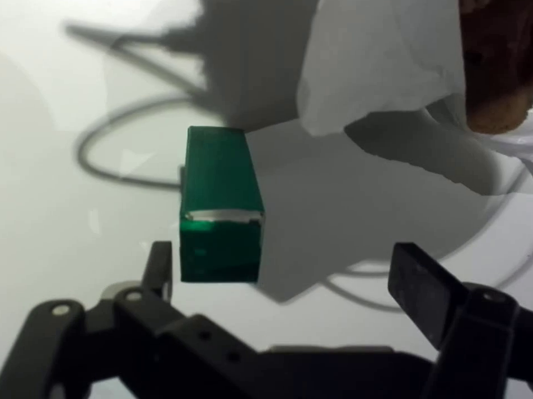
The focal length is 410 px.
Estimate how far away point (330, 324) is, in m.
0.34
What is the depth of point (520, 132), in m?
0.22
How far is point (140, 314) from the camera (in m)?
0.11
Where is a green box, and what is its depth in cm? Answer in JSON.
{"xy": [221, 176], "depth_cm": 18.9}
